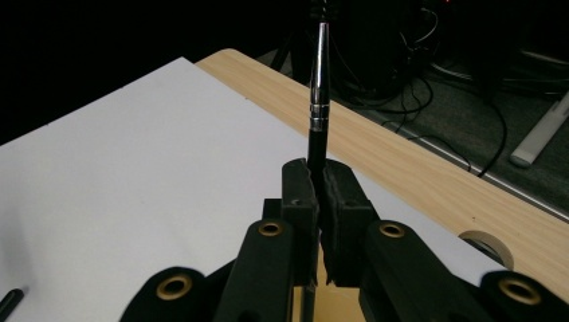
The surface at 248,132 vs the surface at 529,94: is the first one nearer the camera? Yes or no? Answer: Yes
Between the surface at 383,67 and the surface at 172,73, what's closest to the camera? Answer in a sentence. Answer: From the camera's viewpoint, the closer of the surface at 383,67 and the surface at 172,73 is the surface at 172,73.
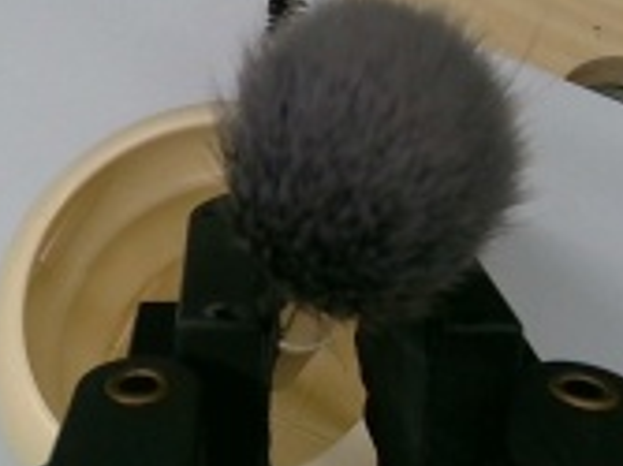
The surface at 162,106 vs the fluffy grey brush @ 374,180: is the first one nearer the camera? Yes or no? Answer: No
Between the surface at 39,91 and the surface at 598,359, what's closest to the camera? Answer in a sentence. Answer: From the camera's viewpoint, the closer of the surface at 39,91 and the surface at 598,359 is the surface at 598,359.
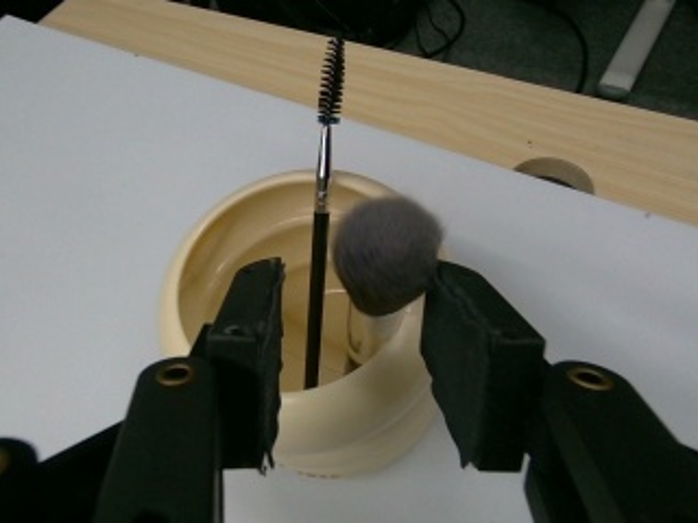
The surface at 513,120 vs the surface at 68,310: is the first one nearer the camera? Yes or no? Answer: No
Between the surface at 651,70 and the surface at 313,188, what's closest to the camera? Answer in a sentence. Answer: From the camera's viewpoint, the closer of the surface at 651,70 and the surface at 313,188 is the surface at 313,188.
